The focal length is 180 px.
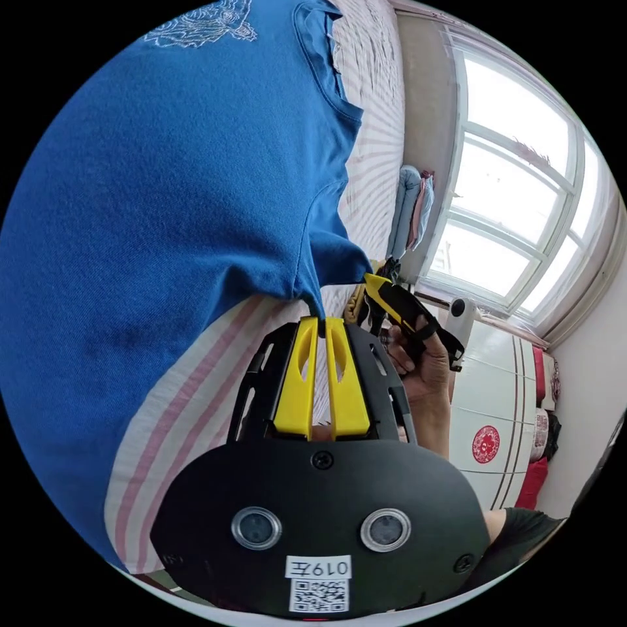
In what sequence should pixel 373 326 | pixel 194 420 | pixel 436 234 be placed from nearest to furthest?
pixel 194 420 → pixel 373 326 → pixel 436 234

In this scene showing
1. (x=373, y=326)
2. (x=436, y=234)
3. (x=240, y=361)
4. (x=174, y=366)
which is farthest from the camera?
(x=436, y=234)

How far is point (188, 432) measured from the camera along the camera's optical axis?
0.14m

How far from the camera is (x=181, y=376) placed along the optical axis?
5.10 inches

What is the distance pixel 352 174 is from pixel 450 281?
122.19 inches

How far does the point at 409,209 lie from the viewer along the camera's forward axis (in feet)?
3.84

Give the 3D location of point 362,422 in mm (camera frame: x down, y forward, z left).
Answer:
(41, 63, -18)

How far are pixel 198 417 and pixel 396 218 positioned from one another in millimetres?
1612

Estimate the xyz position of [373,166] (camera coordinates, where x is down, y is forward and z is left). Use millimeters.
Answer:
(-490, 460, -187)

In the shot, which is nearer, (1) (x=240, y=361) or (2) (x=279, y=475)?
(2) (x=279, y=475)

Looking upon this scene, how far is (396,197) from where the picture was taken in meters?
1.06

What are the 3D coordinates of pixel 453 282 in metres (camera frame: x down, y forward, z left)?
(-0.582, 2.520, -2.296)

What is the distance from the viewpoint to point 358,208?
454mm

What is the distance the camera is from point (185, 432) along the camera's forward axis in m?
0.14

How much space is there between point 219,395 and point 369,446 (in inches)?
7.45

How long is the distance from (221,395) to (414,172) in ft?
5.34

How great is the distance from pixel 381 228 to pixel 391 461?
1018mm

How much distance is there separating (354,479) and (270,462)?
0.085 feet

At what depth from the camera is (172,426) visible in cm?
12.4

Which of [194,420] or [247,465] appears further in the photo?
[194,420]

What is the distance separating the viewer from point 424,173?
1.19 m

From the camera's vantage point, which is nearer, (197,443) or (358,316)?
(197,443)

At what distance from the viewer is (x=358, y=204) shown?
44.3cm
